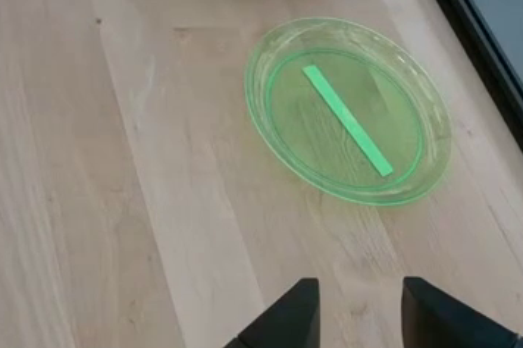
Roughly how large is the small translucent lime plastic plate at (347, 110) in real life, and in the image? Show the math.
Physical span: about 16.0 cm
Opposite edges: (250, 61), (447, 160)
Span in pixels = sqrt((447 - 250)^2 + (160 - 61)^2) = 220 px
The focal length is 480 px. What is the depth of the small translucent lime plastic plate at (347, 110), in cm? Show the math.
Distance = focal length * physical span / span in pixels = 480 * 16.0 / 220 = 34.9 cm
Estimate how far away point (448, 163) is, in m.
0.356
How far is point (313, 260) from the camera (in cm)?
28.3
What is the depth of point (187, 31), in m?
0.323
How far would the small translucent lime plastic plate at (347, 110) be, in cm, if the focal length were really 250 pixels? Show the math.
Distance = focal length * physical span / span in pixels = 250 * 16.0 / 220 = 18.2 cm
